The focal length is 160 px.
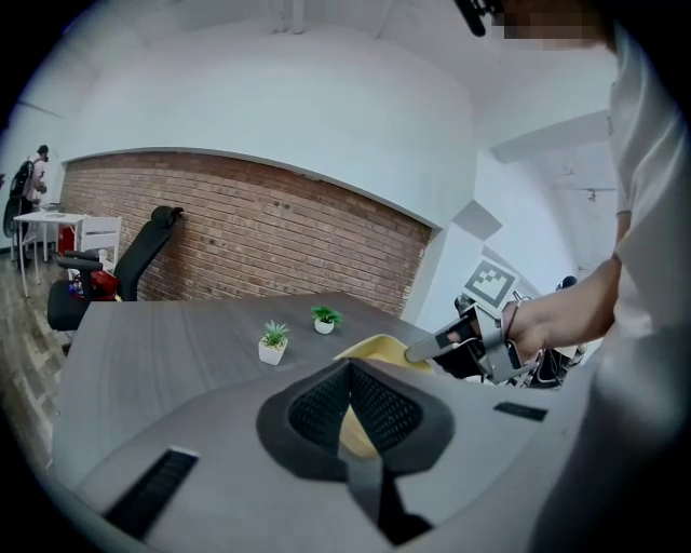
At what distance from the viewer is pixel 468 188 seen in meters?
0.860

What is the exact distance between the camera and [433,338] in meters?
0.202

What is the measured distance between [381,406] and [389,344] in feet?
0.644

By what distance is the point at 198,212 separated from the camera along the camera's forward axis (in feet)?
2.856

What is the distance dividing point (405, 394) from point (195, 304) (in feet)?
1.915

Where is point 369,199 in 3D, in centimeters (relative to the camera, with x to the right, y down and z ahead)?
(17.2, -54.6, 106.0)

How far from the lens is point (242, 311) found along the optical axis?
0.467m

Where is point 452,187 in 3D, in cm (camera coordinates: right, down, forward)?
(81.0, -68.1, 100.1)

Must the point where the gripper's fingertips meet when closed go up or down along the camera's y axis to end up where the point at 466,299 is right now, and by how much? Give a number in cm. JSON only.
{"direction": "up", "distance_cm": 2.4}

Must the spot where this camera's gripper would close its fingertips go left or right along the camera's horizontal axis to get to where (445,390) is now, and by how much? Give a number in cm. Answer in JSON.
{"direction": "right", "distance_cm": 3.9}

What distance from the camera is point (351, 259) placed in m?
1.127

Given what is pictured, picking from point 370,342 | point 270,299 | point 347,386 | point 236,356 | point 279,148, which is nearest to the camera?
point 347,386

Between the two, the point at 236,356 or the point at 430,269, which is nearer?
the point at 236,356

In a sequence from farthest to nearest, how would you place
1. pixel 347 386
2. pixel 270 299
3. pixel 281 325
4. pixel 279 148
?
pixel 279 148
pixel 270 299
pixel 281 325
pixel 347 386

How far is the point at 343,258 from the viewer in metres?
1.117

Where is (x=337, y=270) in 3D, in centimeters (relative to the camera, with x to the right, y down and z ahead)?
(-5.3, -5.0, 112.4)

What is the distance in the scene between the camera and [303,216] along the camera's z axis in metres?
1.016

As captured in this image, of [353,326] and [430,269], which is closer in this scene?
[353,326]

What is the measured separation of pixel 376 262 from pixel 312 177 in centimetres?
73.6

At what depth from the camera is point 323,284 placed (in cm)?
112.8

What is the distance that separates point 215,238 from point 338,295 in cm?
93.8

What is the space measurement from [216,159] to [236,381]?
1375mm

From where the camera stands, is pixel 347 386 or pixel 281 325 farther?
pixel 281 325

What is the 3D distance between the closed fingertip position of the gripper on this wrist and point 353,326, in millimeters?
550

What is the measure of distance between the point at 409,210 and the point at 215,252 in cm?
135.2

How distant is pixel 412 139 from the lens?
0.884 metres

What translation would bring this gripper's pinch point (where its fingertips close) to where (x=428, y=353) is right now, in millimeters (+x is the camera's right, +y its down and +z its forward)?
(109, 54, 93)
